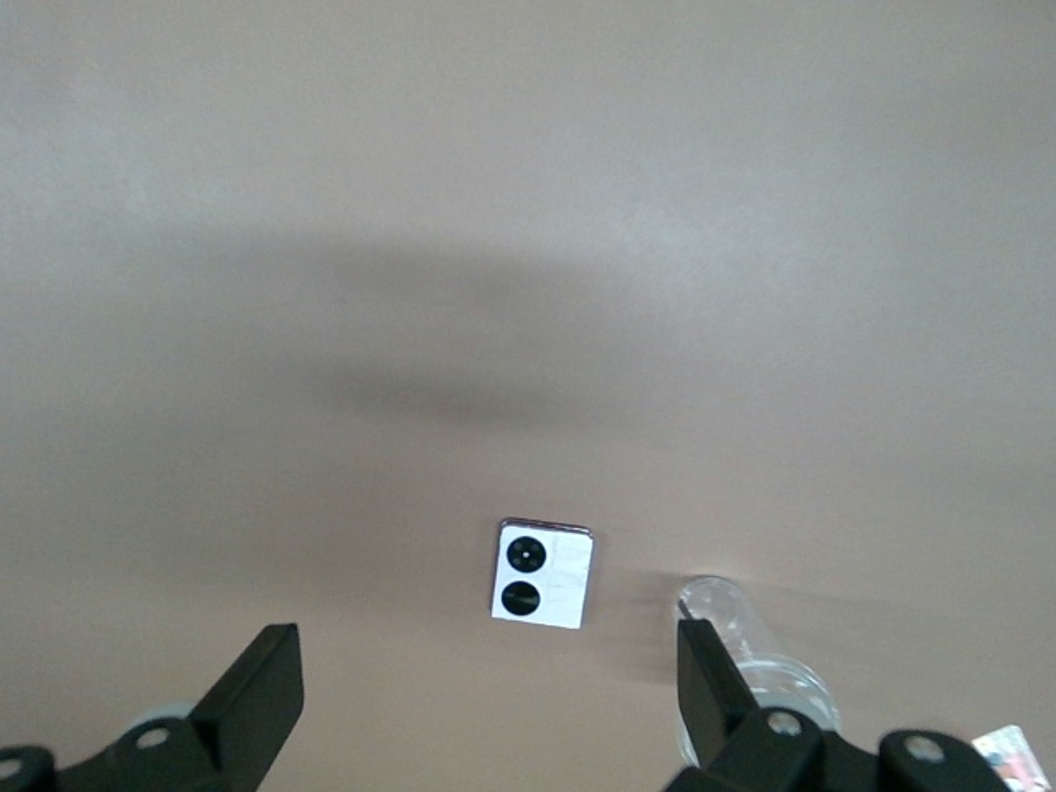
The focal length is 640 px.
- the phone physical width: 7.5 centimeters.
- the phone z distance from camera: 51.8 centimeters.
